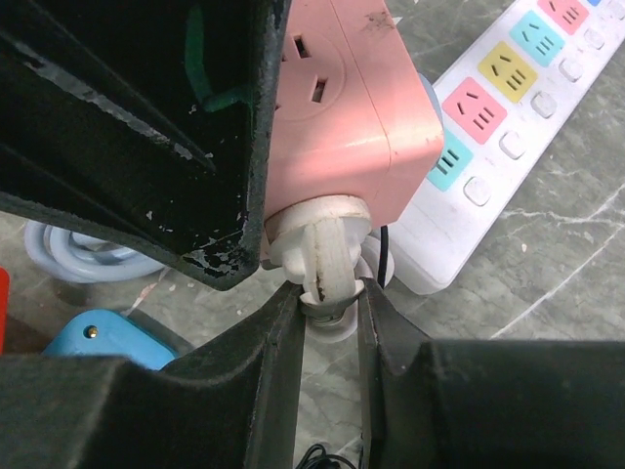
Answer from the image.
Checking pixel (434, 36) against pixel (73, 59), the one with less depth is pixel (73, 59).
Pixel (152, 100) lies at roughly 72 mm from the camera.
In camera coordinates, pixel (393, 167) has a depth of 106 mm.
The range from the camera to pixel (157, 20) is 64 mm.
